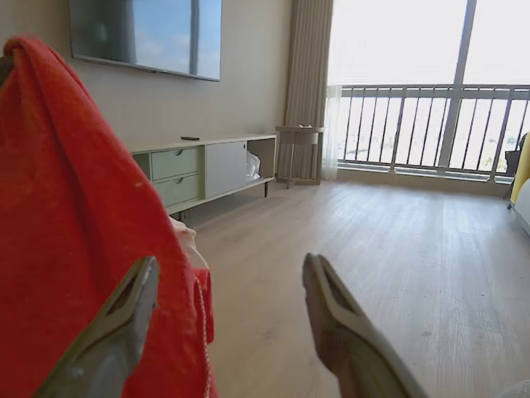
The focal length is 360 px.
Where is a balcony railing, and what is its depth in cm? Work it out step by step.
Pixel: (442, 129)
Edge pixels: (455, 89), (455, 173)
Size in pixels = 173 - 89 = 84 px
Physical size ≈ 68.1 cm
Distance from the camera = focal length × physical size / size in pixels = 360 × 68.1 / 84 = 291.9 cm
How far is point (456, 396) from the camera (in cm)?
83.6
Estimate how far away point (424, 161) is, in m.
3.074
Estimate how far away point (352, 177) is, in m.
3.304
